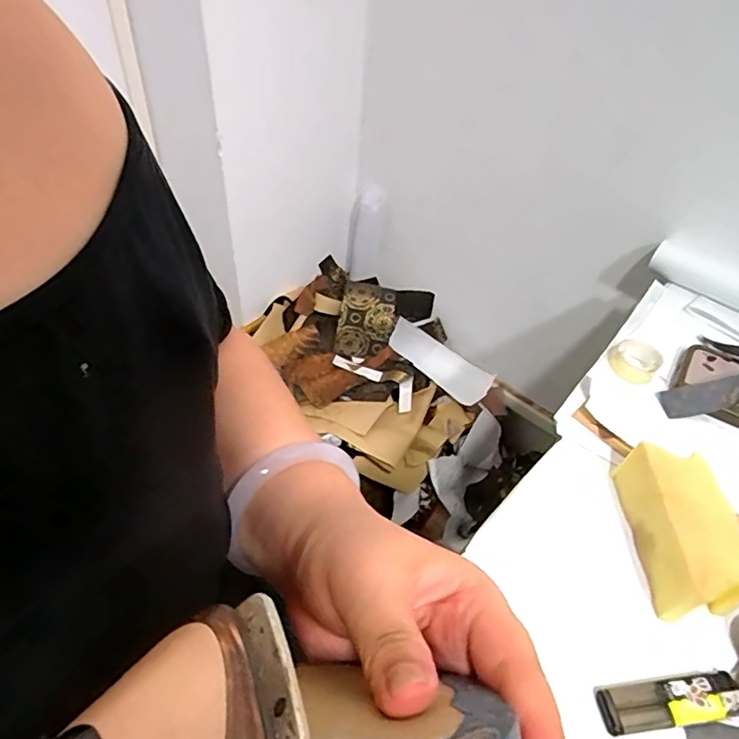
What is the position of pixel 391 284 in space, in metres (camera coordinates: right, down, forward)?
(0.039, -0.154, 0.972)

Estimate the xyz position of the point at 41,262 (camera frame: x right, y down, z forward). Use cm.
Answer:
(-11.2, -3.6, 18.6)

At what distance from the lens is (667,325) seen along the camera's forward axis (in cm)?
54.8

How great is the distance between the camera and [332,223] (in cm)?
95.6

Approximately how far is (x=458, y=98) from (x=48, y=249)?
0.57 meters

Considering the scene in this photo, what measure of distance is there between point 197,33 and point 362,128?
26.9cm

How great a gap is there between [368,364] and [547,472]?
55.2 centimetres

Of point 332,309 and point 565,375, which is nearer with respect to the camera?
point 565,375

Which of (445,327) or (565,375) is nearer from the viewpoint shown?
(565,375)

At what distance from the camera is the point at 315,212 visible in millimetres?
942

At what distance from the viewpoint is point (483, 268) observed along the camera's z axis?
2.658 feet

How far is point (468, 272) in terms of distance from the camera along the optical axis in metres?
0.84

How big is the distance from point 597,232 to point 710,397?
0.852 feet

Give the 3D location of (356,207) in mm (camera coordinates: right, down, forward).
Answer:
(-22, -277, 927)

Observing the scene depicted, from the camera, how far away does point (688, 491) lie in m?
0.35

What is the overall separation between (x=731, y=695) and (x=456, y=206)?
0.63m

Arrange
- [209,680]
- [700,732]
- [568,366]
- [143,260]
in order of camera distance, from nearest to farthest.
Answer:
1. [209,680]
2. [143,260]
3. [700,732]
4. [568,366]

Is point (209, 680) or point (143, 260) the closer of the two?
point (209, 680)

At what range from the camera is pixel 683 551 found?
0.32m

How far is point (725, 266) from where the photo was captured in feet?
1.80

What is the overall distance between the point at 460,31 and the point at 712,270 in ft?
1.19

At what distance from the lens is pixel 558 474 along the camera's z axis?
0.42m

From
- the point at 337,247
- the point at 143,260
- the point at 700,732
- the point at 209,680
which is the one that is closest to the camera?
the point at 209,680
